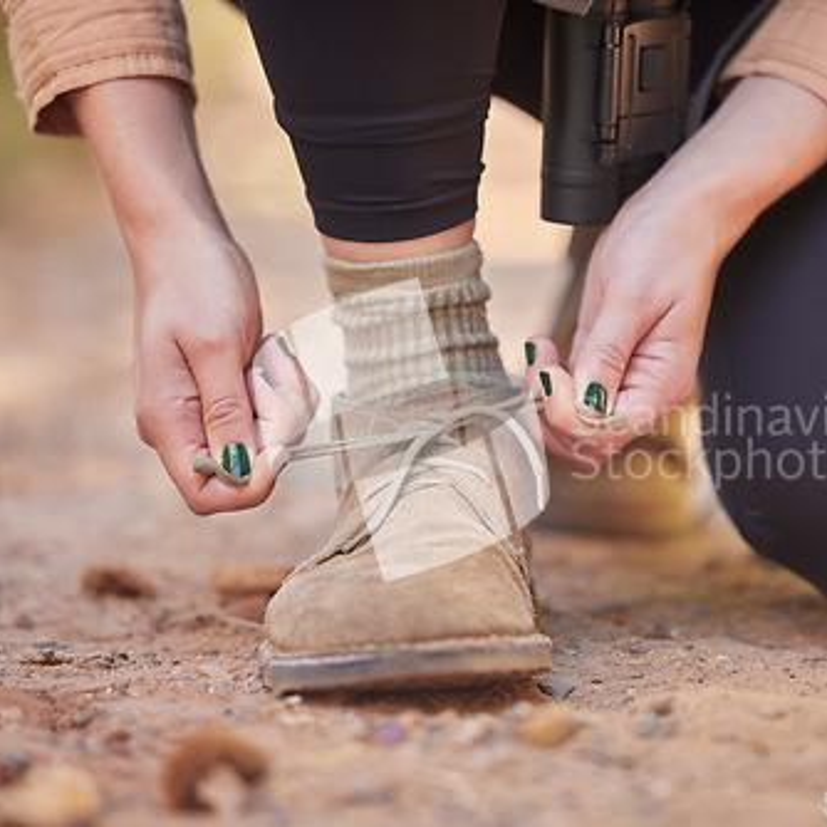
open gripper how much for the beige suede boot @ (417, 493)? Give it in cm.

10.4 cm

I'm about to grab the small rock @ (209, 768). How wide is it? Give it in cm.

3.4 cm

how wide would u say the knitted sock @ (414, 323) is
Give it in cm.

7.0 cm

Pick the nearer of the beige suede boot @ (417, 493) and the small rock @ (209, 768).

the small rock

